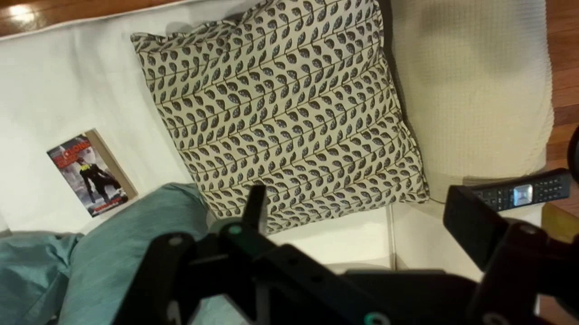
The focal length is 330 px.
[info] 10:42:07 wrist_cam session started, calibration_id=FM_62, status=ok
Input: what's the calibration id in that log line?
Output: the calibration id is FM_62.
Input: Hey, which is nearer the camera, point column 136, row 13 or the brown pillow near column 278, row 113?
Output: the brown pillow near column 278, row 113
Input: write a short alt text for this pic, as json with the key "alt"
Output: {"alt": "an open gripper above a leaf-print pillow, with a remote and a small book or case nearby"}
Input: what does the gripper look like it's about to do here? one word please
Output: grasping
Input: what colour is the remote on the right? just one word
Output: black
